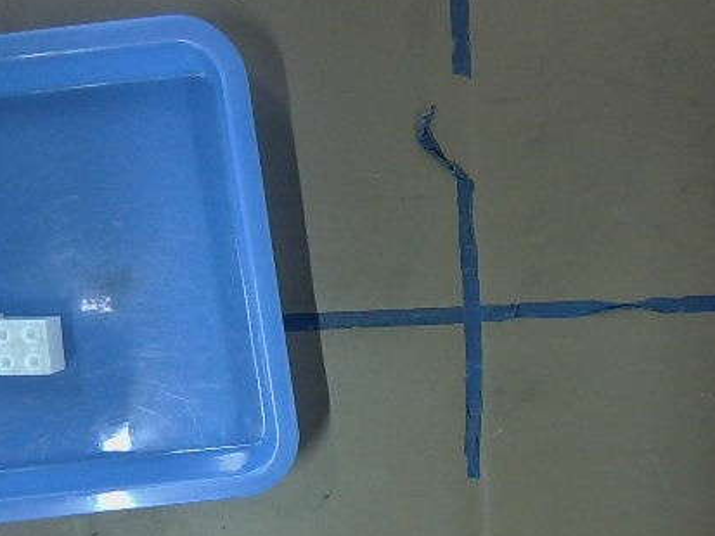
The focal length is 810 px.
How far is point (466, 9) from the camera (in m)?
0.45
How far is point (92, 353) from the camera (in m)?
0.48
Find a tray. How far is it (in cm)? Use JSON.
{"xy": [56, 170], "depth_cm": 46.2}
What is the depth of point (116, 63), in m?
0.43
